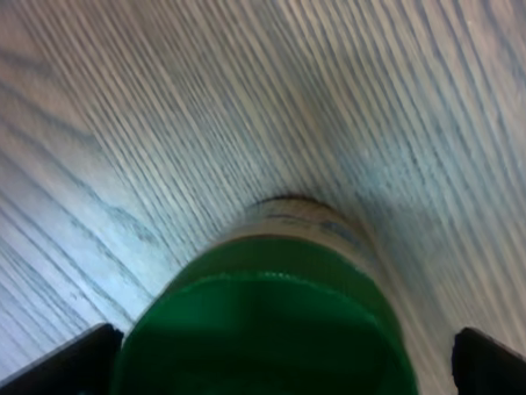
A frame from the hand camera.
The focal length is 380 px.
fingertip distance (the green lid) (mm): 20
